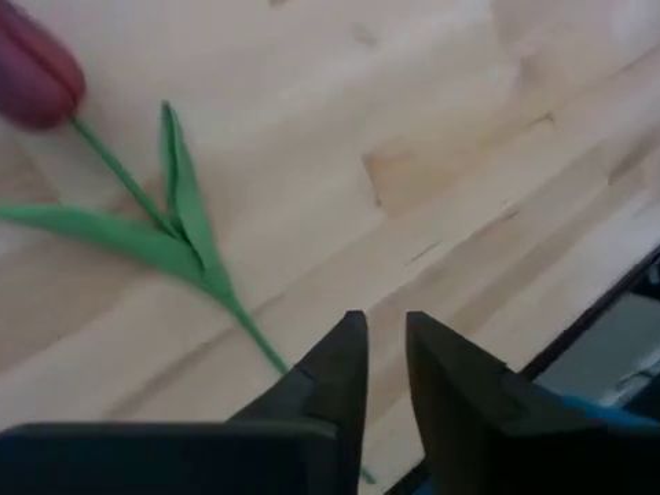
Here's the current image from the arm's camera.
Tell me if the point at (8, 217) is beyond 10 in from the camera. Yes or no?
No
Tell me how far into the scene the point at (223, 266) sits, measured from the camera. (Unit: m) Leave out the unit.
0.237
